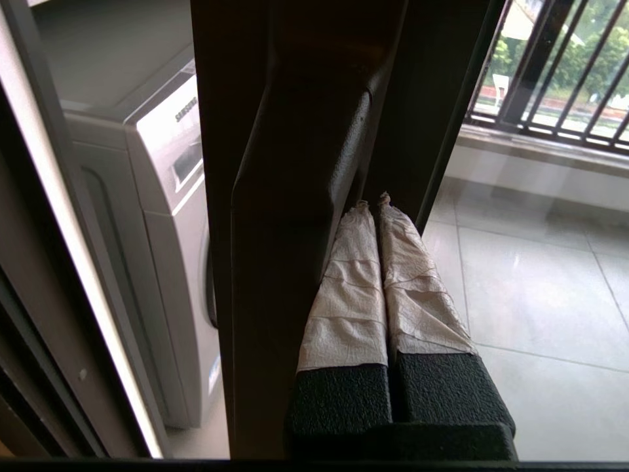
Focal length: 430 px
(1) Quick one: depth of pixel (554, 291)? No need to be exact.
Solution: 1.6 m
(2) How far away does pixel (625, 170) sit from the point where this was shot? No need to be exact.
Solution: 1.8 m
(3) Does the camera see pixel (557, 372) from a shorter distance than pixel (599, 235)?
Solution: Yes
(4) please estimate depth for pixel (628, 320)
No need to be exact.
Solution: 1.5 m
